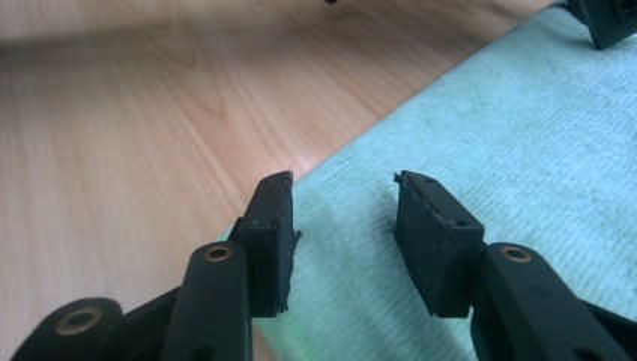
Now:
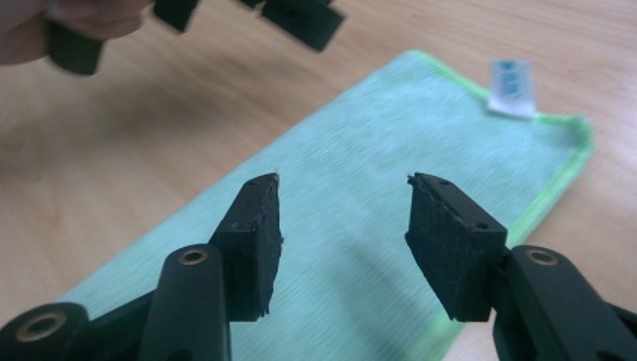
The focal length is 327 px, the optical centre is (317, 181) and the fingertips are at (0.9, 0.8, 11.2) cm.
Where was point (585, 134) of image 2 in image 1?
out of view
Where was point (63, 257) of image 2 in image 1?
[236, 160]
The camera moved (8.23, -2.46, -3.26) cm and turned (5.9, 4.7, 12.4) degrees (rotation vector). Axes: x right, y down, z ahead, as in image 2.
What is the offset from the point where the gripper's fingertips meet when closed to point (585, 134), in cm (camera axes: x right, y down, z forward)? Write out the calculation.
In image 1: out of view, so can't triangulate
Estimated depth ≈ 16.9 cm
Right of the camera ≈ 14.0 cm
Down from the camera ≈ -2.4 cm
Offset = (right, down, depth) - fingertips = (14.0, -2.4, 16.9) - (0.9, 0.8, 11.2) = (13.1, -3.2, 5.7) cm
Between the fingers? no
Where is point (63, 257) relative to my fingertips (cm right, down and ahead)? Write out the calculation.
In image 1: (236, 160)
Lens distortion: small
Corrected for the turn = (236, 160) rotated by (-5.9, -4.7, -12.4) degrees = (208, 215)
Shift in x = 208 - 63 = 145 px
Pixels from centre = 208 - 317 = -109 px
Depth = (focal length · move right - pixels from centre · move ahead) / shift = (327 · 8.23 - (-109) · (-3.26)) / 145 = (2691.21 - 355.34) / 145 = 2335.87 / 145 = 16.1 cm
Right of the camera = (x - centre x) · depth / focal length = (63 - 317) · 16.1 / 327 = -12.5 cm
Down from the camera = (y - centre y) · depth / focal length = (257 - 181) · 16.1 / 327 = 3.7 cm
Offset = (right, down, depth) - fingertips = (-12.5, 3.7, 16.1) - (0.9, 0.8, 11.2) = (-13.4, 2.9, 4.9) cm
Between the fingers? no
